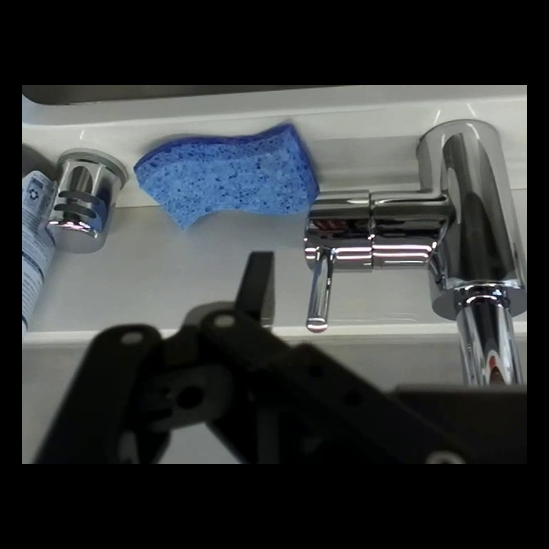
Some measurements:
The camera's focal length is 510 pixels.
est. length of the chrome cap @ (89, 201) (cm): 7
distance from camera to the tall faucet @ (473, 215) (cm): 29
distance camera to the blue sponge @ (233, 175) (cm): 34
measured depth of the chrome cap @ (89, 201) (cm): 33
